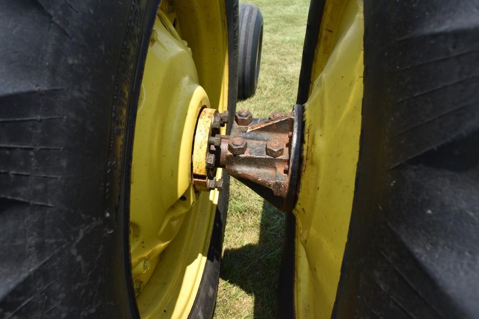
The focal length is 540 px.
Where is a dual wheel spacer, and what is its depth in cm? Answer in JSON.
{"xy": [250, 153], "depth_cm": 164.2}
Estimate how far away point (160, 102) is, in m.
1.64
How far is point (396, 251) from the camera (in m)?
1.12
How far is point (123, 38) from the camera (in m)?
1.24
